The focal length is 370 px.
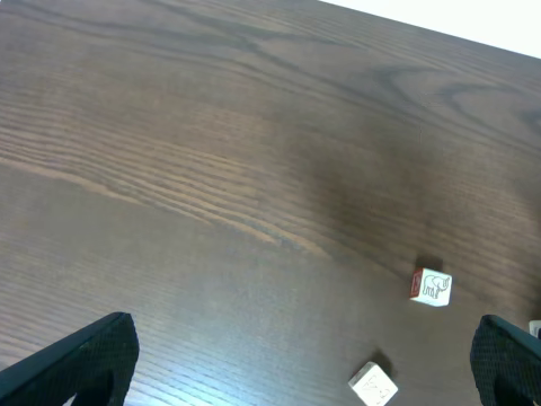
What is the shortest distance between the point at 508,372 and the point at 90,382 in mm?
90

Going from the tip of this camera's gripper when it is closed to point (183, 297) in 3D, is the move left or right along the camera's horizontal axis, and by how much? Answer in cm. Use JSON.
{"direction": "left", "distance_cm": 9.6}

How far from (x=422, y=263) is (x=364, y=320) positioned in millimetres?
90

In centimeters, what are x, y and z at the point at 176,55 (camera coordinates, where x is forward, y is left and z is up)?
(48.2, 12.0, 19.0)

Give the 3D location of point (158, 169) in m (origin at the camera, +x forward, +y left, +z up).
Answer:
(0.430, 0.127, 0.038)

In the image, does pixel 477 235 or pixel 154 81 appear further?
pixel 154 81

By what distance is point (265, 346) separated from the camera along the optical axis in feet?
1.201

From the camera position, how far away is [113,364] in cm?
8.8

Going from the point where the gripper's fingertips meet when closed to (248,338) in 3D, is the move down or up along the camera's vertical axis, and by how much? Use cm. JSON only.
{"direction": "down", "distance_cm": 10.2}

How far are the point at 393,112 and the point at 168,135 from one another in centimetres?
27.7

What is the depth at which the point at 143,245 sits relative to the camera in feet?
1.320

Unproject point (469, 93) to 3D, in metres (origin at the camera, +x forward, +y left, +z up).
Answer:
(0.456, -0.260, 0.144)

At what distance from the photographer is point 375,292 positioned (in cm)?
37.9

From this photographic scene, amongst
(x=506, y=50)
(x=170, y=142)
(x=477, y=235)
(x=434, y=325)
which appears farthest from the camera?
(x=506, y=50)

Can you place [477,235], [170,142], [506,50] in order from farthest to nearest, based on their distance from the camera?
[506,50], [170,142], [477,235]

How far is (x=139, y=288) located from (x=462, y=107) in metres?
0.439

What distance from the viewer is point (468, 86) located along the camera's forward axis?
460 millimetres

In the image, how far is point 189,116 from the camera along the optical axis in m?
0.452

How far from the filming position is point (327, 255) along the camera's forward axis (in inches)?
15.50

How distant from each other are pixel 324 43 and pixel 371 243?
0.275m

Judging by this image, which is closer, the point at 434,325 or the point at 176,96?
the point at 434,325

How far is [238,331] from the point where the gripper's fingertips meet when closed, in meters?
0.295

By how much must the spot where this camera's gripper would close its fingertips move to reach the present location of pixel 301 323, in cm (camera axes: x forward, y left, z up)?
(27.7, -2.5, -8.9)

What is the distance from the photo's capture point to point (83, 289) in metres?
0.389

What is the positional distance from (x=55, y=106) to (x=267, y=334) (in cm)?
36.7

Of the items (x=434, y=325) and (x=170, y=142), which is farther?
(x=170, y=142)

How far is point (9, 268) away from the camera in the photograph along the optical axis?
398mm
